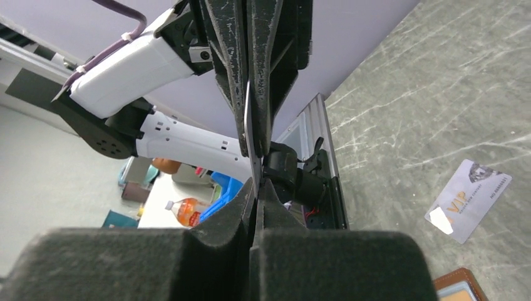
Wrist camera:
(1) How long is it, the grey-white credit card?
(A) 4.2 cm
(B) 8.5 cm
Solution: (B)
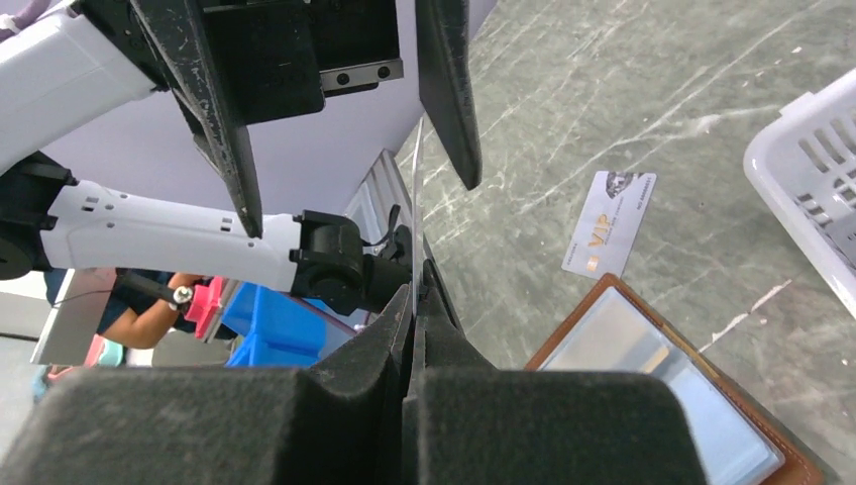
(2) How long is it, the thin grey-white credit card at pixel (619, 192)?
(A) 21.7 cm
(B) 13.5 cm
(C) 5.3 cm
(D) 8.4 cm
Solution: (D)
